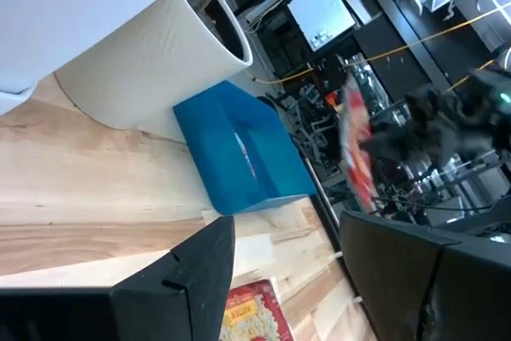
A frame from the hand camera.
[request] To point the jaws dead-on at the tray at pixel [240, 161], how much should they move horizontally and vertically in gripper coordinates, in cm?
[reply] left by 2.9, down by 5.2
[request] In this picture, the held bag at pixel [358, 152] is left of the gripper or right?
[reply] right
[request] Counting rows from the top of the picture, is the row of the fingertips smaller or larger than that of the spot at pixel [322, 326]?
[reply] smaller
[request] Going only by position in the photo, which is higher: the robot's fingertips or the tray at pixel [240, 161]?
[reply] the tray at pixel [240, 161]
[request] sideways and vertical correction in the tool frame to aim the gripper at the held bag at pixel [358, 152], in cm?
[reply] right by 14.6, down by 7.6
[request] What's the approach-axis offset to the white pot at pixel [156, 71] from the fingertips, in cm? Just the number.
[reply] 14.9
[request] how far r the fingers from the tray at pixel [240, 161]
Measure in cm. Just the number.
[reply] 24.4
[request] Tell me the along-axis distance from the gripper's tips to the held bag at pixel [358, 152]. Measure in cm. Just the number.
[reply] 36.1
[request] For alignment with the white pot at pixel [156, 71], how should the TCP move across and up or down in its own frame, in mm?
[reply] left by 87, up by 49
